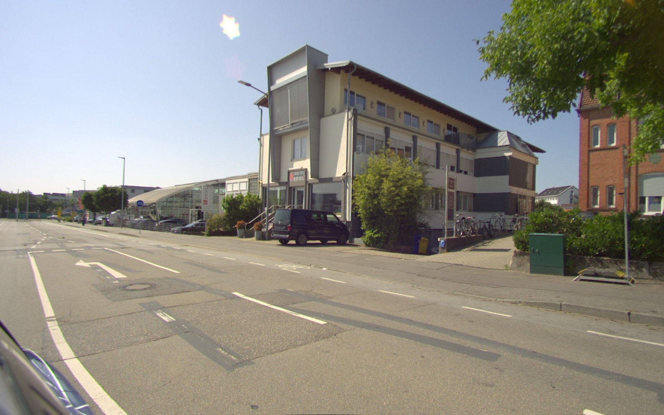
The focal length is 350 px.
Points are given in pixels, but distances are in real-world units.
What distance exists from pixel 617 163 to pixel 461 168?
11.1 m

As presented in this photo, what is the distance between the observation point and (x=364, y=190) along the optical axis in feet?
67.2

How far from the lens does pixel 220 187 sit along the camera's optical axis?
72.1 metres

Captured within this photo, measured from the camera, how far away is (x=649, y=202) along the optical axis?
2293 cm

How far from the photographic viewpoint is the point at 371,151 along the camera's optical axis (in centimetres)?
2348

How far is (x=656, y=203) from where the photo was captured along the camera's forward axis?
25.8 m

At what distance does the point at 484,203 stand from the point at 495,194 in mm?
1212

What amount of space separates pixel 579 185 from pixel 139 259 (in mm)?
29046

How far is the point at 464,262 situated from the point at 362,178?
419 inches

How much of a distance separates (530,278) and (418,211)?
34.9ft

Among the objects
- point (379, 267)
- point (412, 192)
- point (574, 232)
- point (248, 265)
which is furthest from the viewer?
point (412, 192)

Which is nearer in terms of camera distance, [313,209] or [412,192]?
[412,192]

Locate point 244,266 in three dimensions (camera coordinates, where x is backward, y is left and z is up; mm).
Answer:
(-12702, 3028, -2158)

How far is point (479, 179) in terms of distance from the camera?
109 ft

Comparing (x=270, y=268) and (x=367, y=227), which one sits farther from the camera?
(x=367, y=227)

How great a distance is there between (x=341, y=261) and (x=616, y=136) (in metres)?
23.2

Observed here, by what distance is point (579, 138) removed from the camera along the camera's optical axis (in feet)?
84.1

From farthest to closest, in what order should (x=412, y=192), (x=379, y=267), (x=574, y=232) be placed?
(x=412, y=192)
(x=379, y=267)
(x=574, y=232)

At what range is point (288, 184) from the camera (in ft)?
87.3

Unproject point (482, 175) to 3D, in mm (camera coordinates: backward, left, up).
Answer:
(-33090, -14889, 2834)

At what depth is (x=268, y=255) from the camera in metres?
16.9

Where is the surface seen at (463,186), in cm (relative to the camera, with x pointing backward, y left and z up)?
(-3153, -1252, 171)

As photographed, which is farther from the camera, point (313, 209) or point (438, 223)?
point (438, 223)
